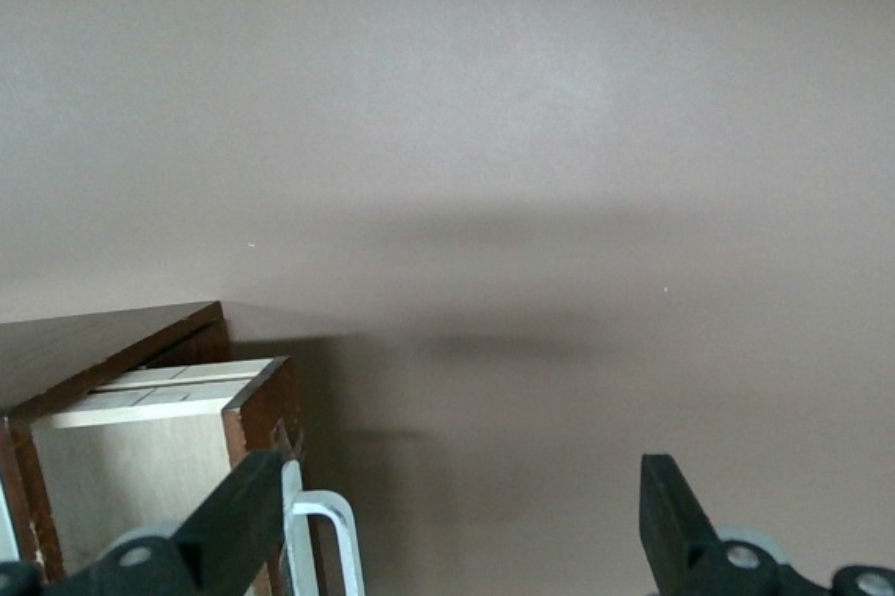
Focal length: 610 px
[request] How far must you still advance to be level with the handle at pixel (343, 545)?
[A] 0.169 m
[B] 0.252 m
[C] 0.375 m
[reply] [A] 0.169 m
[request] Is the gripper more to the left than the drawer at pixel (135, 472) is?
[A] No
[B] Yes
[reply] [A] No
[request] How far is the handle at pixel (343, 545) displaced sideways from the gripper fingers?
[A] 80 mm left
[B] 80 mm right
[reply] [A] 80 mm left
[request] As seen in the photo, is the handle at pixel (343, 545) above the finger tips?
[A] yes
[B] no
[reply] [B] no
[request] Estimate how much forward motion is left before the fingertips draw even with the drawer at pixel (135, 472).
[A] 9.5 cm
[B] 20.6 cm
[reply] [B] 20.6 cm
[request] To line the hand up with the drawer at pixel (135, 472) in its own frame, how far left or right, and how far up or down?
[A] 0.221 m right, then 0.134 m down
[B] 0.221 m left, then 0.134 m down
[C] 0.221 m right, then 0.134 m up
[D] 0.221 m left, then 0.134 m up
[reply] [B] 0.221 m left, then 0.134 m down
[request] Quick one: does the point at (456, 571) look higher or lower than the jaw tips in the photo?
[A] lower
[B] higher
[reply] [A] lower
